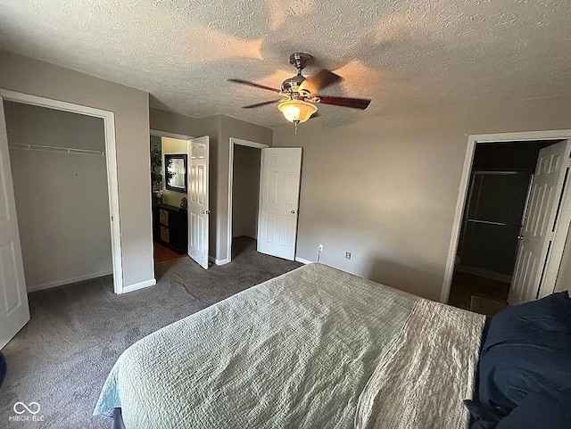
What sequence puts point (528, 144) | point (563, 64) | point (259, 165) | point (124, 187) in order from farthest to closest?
point (259, 165) → point (528, 144) → point (124, 187) → point (563, 64)

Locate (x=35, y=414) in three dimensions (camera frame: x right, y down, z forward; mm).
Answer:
(-1491, 1191, 1450)

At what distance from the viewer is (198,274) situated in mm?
3486

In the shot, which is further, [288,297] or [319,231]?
[319,231]

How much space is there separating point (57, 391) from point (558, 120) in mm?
4603

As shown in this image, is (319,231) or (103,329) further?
(319,231)

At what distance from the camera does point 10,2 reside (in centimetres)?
135

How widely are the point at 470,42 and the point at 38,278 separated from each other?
4.56 metres

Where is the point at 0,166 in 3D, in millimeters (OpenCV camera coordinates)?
(-2197, -371, 1876)

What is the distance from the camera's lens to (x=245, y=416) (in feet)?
2.90

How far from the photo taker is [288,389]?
101 cm

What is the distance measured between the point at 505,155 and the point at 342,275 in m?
3.82

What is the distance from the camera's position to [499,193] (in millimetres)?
3988

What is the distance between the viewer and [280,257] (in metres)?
4.43

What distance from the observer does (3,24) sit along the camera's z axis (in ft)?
5.17

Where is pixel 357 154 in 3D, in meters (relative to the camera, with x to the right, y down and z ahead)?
(1.05, -0.88, 3.57)

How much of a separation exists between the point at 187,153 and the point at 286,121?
1800 millimetres

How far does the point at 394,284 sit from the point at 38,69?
4456 mm

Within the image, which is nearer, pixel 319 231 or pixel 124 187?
pixel 124 187

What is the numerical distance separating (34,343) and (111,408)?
1.37 meters

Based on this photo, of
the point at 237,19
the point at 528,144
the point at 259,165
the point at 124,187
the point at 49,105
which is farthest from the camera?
the point at 259,165

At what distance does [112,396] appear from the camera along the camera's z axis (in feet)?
4.00

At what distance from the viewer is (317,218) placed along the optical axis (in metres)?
4.07
